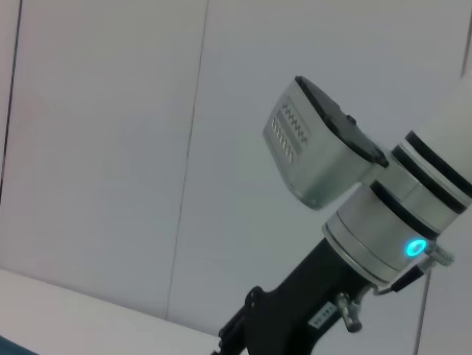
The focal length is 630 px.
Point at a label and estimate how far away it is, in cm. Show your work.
Position in the image: (327, 310)
Edges: (311, 326), (332, 305)
Size in the image = sqrt((332 - 311)^2 + (326 - 305)^2) = 30 px
Physical size ≈ 2.4 cm
Distance from the camera = focal length * physical size / size in the image = 630 * 2.4 / 30 = 50.4 cm
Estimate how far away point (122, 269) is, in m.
1.043
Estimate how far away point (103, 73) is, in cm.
105.2
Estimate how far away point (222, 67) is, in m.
0.945
